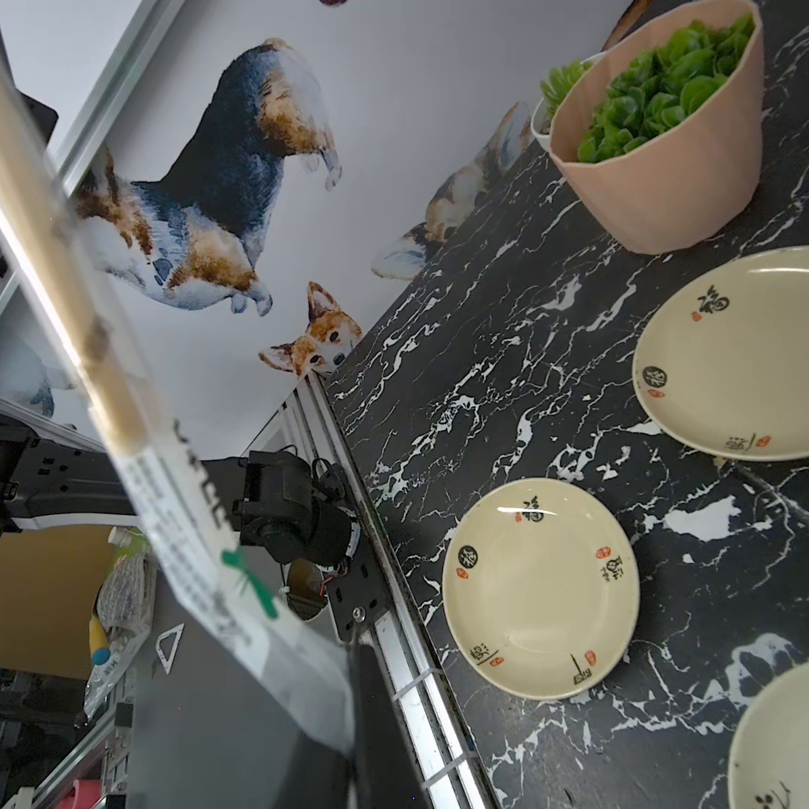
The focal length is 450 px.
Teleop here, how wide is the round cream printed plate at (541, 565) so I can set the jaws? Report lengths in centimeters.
The true width of the round cream printed plate at (541, 565) is 14.8 centimeters.
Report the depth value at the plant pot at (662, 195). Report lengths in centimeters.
The plant pot at (662, 195) is at a depth of 33.2 centimeters.
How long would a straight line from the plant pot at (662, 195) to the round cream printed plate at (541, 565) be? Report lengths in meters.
The direct distance between the plant pot at (662, 195) and the round cream printed plate at (541, 565) works out to 0.274 meters.
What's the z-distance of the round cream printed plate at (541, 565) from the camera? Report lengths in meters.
The depth of the round cream printed plate at (541, 565) is 0.353 meters.
